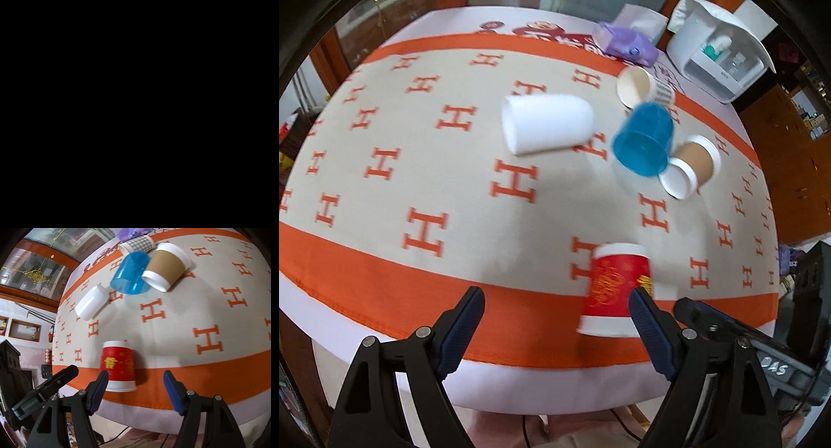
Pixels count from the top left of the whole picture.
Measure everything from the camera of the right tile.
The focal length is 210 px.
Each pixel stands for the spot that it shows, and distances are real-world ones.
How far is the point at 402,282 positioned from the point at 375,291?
3.8 centimetres

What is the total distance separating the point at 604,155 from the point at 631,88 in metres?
0.153

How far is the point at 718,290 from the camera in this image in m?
0.252

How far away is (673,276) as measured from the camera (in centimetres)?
23.6

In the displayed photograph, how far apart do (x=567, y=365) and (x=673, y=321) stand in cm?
14.8

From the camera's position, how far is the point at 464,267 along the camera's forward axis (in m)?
0.187

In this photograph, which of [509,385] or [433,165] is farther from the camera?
[433,165]

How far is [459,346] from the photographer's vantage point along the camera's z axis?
0.253ft

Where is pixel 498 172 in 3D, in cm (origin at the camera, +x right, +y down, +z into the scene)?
(-5.9, -6.5, 21.6)

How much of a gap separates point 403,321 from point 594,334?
0.183 m

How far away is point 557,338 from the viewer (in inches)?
7.51

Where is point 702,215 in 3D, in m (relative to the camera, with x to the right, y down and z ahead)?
(0.235, -0.029, 0.274)

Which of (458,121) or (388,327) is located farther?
(458,121)

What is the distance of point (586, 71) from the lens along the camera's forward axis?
294mm

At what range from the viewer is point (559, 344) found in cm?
19.0

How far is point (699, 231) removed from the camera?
0.867ft
